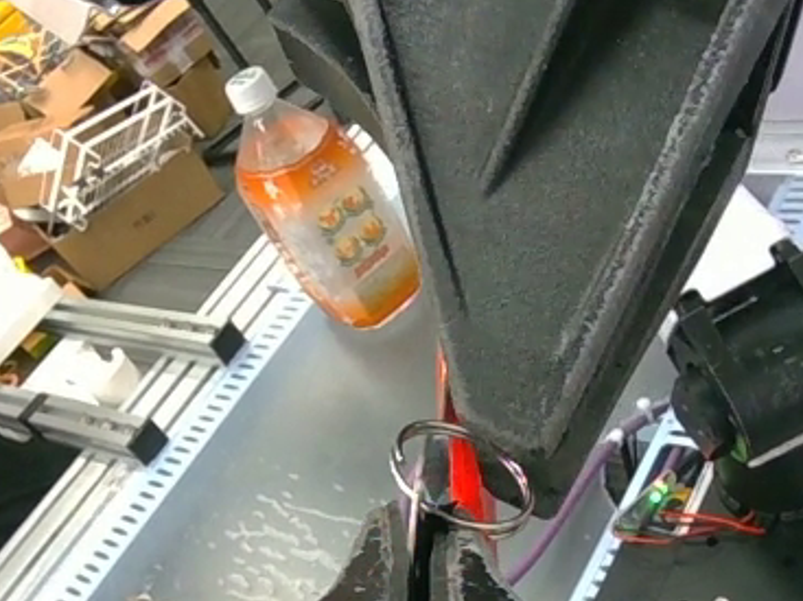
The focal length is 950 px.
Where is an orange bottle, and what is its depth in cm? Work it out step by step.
Location: (327, 215)
Opposite edges: (232, 77), (397, 313)
Apparent size = √((397 − 232)² + (313 − 77)²) = 288 px
Physical size ≈ 20.3 cm
Distance from the camera = focal length × physical size / apparent size = 950 × 20.3 / 288 = 67.0 cm
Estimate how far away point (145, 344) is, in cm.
82.6
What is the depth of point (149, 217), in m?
2.63
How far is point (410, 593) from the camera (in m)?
0.11
